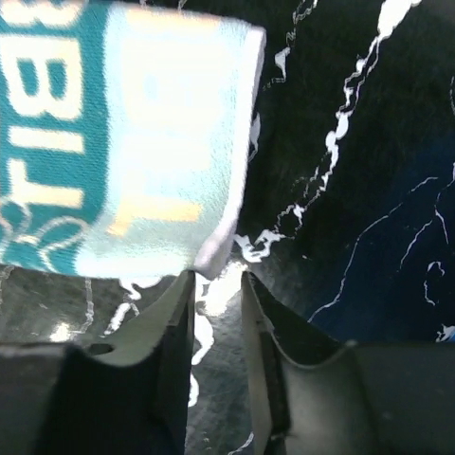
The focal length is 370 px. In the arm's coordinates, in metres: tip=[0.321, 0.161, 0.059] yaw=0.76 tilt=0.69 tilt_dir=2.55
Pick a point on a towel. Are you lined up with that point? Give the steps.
Towel: pixel (81, 127)
Spot straight below the gripper: (229, 259)
Gap right in the image ≈ -0.070 m
Gap up in the image ≈ 0.063 m
Image right, in the arm's axes = (cos(yaw), sin(yaw)) = (cos(0.76), sin(0.76)) = (0.725, 0.689)
Image up, in the arm's axes = (-sin(yaw), cos(yaw)) = (-0.689, 0.725)
Move = gap right · image right + gap up · image up = -0.070 · (0.725, 0.689) + 0.063 · (-0.689, 0.725) = (-0.094, -0.003) m
New position = tip + move = (0.321, 0.161) + (-0.094, -0.003) = (0.227, 0.158) m
Distance to move = √((-0.094)² + (-0.003)²) = 0.094 m
Lined up (within 0.02 m)? 0.094 ≥ 0.02, so no
